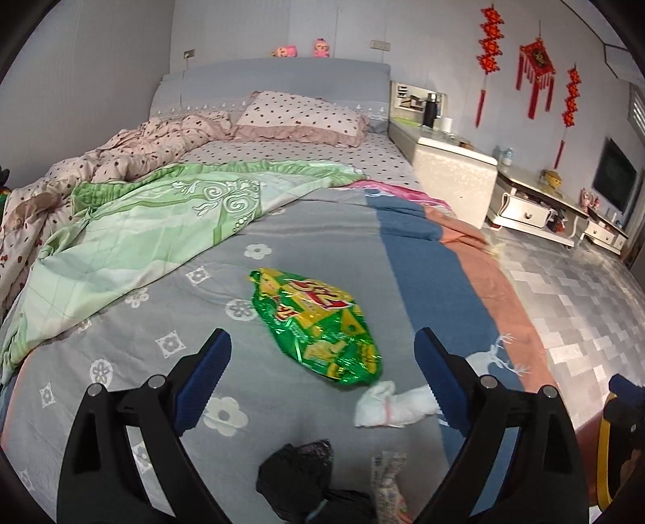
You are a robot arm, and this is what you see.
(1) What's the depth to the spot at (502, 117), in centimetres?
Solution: 160.2 centimetres
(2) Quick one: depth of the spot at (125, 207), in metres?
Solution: 0.473 metres
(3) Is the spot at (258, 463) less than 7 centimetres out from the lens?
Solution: No
